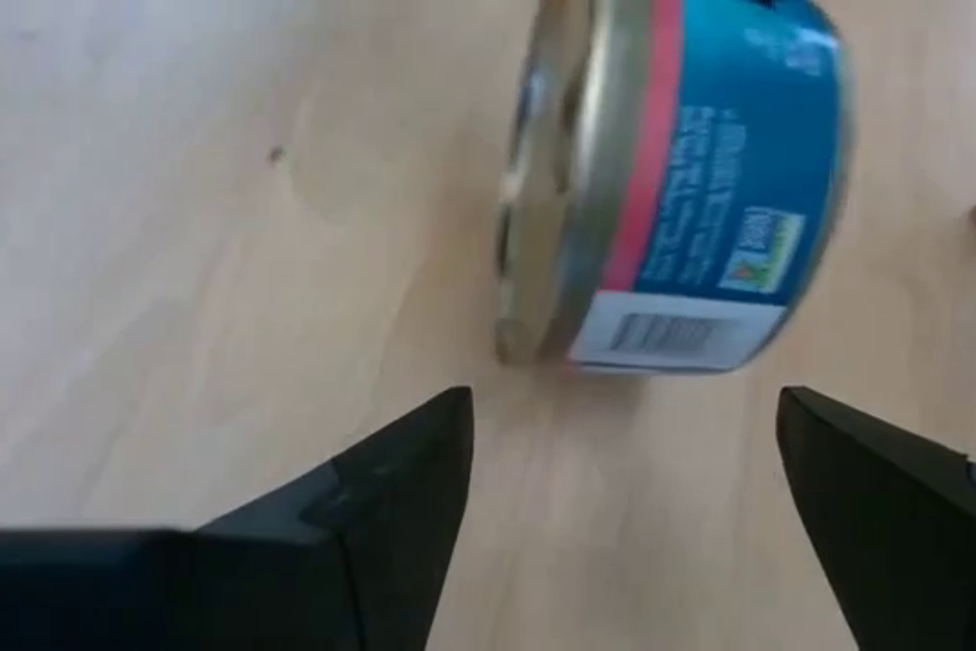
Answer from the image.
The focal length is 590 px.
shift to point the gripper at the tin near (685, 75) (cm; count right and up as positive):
+0.5, +5.9
